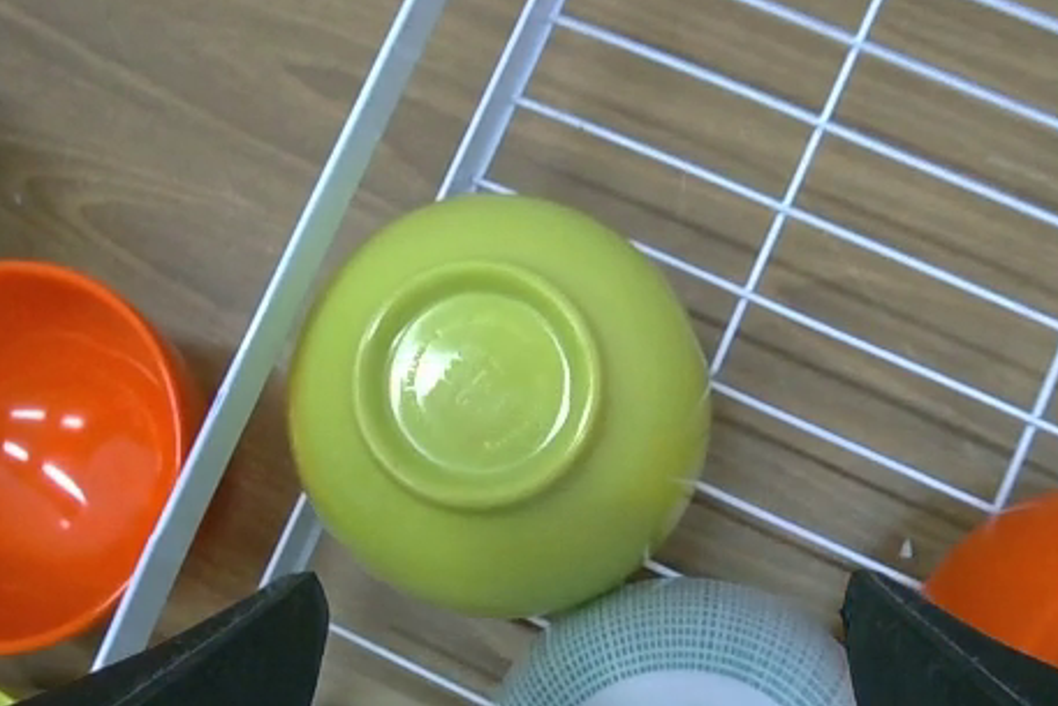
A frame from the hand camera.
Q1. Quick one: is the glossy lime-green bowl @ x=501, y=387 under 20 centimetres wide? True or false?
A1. true

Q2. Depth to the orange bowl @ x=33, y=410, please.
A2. 28.3 centimetres

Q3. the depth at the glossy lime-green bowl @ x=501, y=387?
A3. 19.0 centimetres

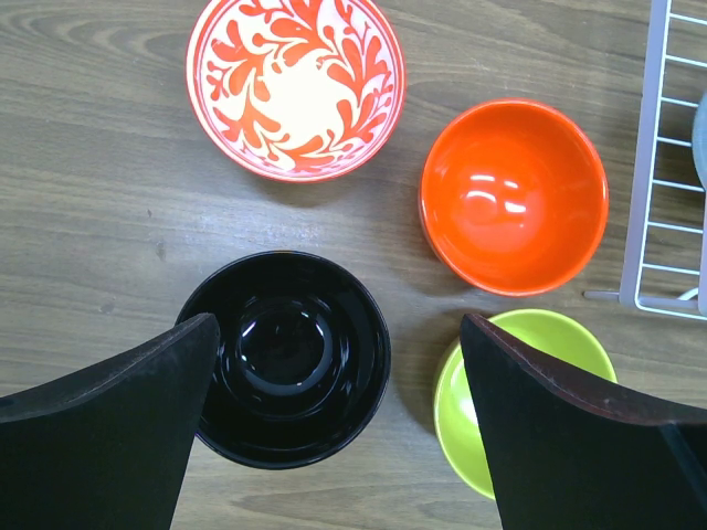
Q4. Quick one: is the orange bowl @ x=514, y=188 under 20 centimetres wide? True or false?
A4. true

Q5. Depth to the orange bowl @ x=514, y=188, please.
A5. 27.2 centimetres

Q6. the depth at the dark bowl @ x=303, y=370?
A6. 26.3 centimetres

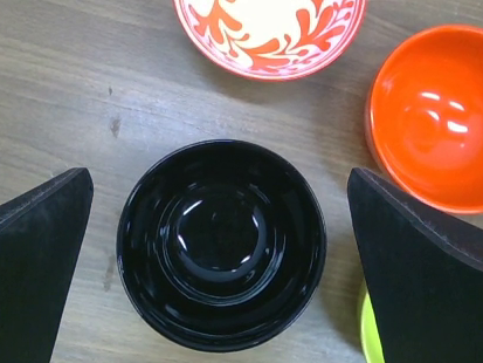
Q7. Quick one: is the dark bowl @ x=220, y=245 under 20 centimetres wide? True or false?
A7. true

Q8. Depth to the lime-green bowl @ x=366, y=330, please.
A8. 25.9 centimetres

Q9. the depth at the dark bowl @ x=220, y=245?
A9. 28.6 centimetres

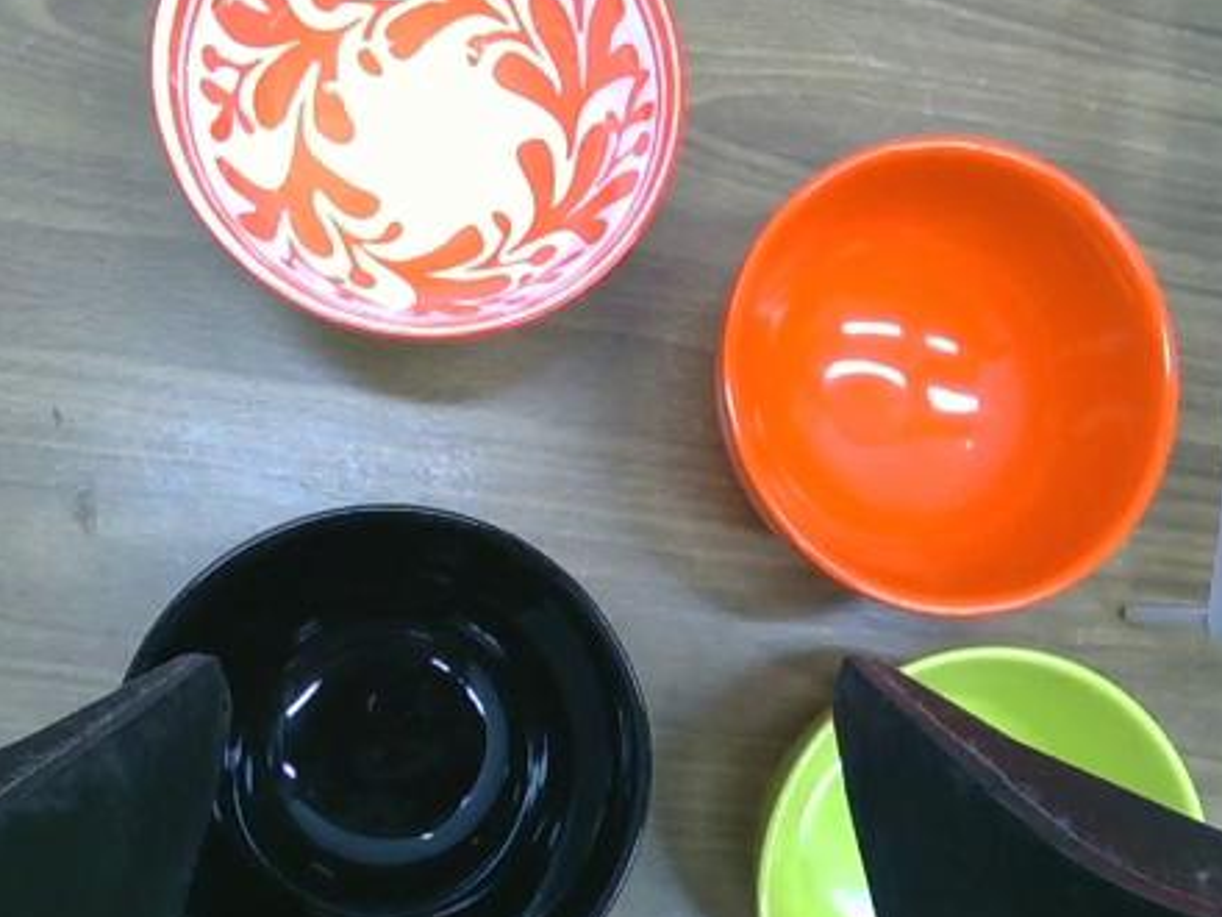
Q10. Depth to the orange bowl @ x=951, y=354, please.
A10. 28.1 centimetres

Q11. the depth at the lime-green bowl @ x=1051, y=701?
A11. 26.9 centimetres

